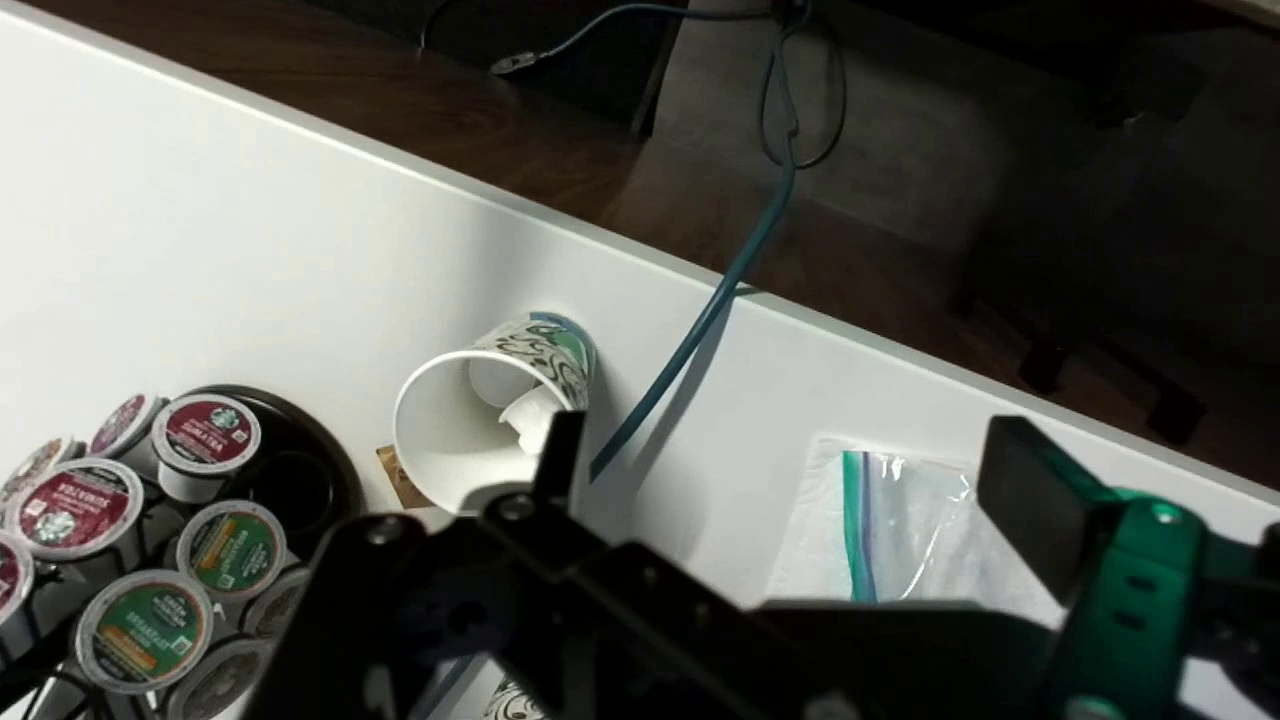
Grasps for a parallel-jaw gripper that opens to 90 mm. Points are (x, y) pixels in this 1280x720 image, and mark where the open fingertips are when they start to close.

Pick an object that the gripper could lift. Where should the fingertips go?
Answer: [[823, 516], [888, 513]]

